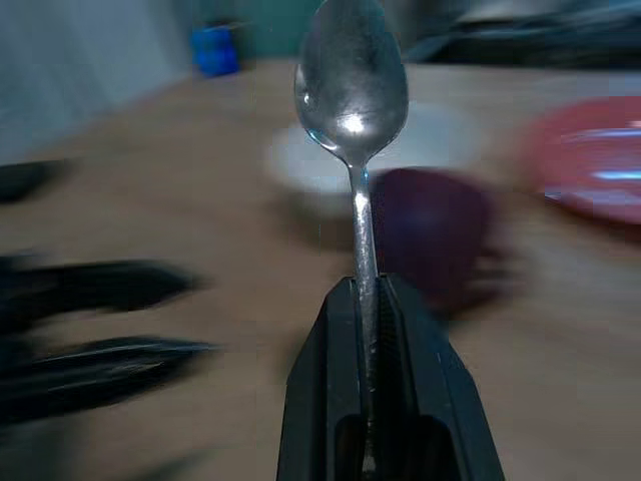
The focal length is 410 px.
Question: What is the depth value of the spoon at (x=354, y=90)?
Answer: 13.3 cm

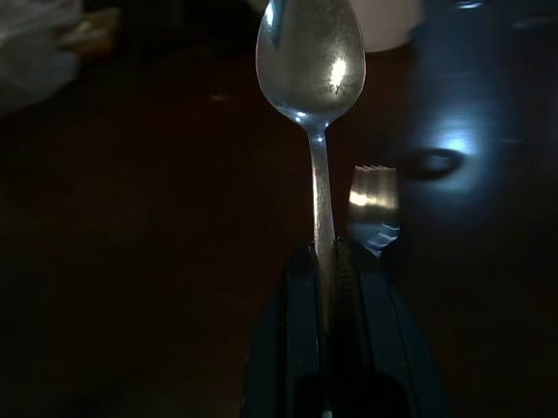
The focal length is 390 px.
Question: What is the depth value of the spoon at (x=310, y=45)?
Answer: 13.0 cm

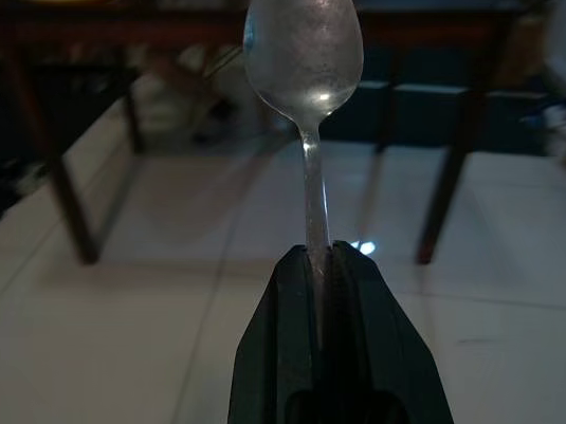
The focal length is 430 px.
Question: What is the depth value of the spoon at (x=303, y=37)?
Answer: 12.8 cm

